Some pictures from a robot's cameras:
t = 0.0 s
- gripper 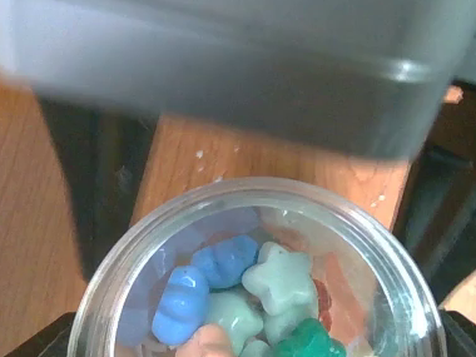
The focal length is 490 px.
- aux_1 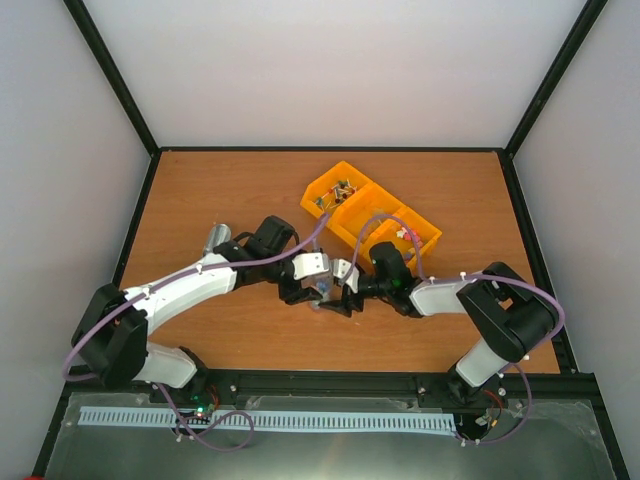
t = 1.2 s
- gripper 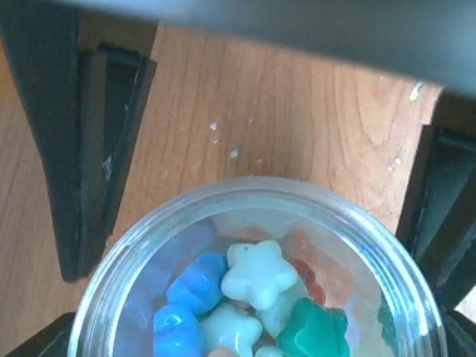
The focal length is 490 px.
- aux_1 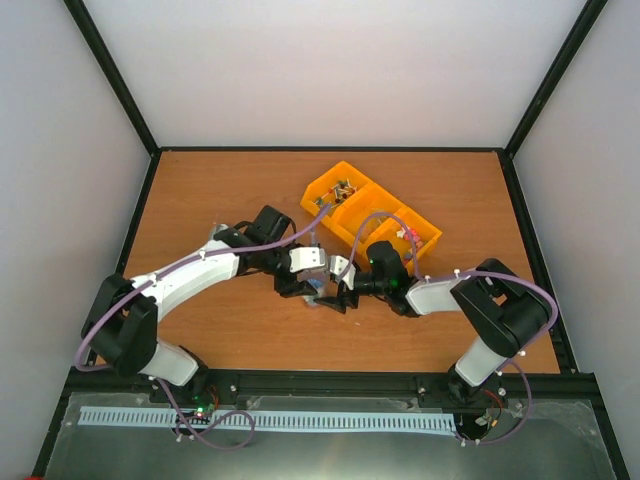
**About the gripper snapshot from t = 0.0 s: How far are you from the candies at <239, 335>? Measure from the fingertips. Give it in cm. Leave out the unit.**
5.5

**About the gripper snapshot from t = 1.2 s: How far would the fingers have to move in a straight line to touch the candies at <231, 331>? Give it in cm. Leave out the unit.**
5.4

